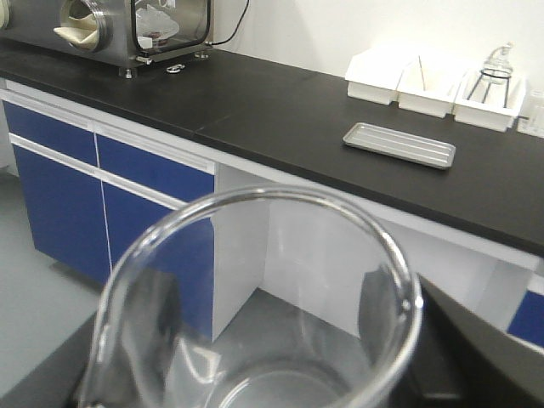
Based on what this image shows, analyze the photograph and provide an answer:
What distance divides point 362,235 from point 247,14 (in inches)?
63.35

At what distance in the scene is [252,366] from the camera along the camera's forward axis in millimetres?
122

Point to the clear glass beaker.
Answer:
[256,297]

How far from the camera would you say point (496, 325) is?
0.873 meters

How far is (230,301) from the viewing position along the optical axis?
118.5 cm

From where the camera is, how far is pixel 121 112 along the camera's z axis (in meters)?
1.040

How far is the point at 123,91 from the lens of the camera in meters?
1.142

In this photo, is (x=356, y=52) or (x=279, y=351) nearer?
(x=279, y=351)

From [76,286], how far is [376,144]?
1203mm

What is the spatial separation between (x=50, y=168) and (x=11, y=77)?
282mm

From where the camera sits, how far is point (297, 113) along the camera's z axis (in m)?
1.121

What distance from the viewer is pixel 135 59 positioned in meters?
1.199

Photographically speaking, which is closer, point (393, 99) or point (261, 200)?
point (261, 200)

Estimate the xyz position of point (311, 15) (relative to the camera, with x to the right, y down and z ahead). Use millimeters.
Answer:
(136, -608, 1461)

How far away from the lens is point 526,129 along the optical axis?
1.147 m

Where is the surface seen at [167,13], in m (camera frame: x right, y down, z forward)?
(-0.325, -0.554, 1.314)

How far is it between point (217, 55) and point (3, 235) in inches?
45.97

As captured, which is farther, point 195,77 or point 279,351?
point 195,77
